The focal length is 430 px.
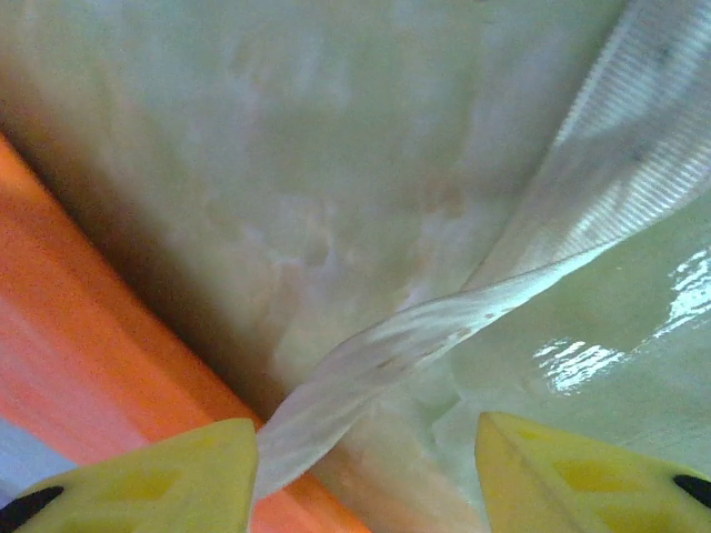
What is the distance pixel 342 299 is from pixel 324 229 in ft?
0.070

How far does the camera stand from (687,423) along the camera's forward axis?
9.4 centimetres

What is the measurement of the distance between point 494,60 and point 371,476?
0.478 ft

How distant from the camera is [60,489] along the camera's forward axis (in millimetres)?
62

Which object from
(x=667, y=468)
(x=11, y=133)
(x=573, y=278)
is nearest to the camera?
(x=667, y=468)

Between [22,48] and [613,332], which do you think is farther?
[22,48]

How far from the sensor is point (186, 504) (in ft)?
0.199

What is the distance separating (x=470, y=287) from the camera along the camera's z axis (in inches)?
3.87

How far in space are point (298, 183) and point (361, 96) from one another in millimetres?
27

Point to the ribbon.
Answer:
[467,322]

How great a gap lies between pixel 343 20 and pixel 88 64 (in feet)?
0.241

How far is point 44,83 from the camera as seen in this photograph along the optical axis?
0.393 ft

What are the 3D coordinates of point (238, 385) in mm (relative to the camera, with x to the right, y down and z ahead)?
(-46, 46, 166)

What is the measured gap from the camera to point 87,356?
11.7cm

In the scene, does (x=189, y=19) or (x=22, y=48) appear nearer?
(x=189, y=19)

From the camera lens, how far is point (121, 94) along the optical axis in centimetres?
11.0

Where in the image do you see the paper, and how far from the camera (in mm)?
[67, 334], 115 mm

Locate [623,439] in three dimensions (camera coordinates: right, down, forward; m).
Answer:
(0.064, 0.042, 0.104)

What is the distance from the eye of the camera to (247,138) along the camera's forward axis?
101mm
